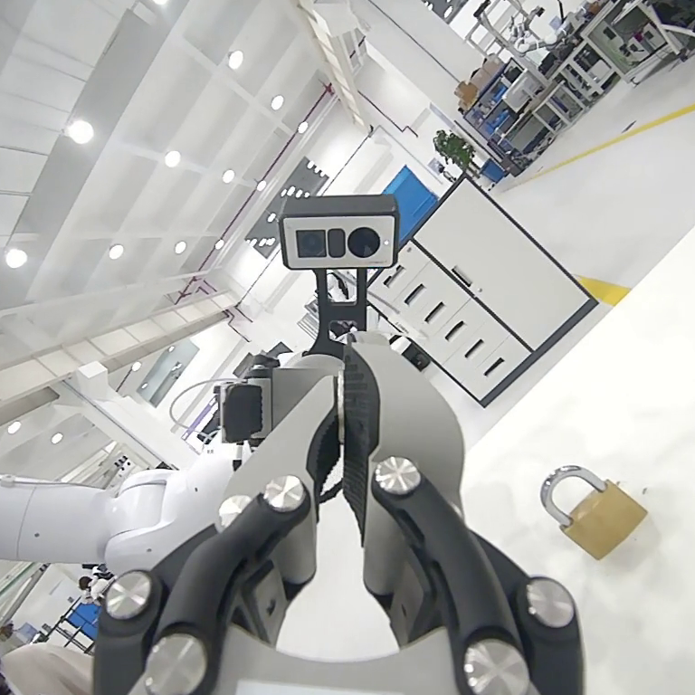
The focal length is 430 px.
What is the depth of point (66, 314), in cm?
509.5
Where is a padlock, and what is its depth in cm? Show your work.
Pixel: (600, 521)
Endpoints: (564, 533), (611, 481)
Apparent size = sqrt((611 - 564)**2 + (533 - 481)**2) = 70 px
Physical size ~ 4.5 cm
Depth = focal length * physical size / apparent size = 430 * 4.5 / 70 = 27.6 cm
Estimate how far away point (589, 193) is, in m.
3.46
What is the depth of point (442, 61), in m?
5.29
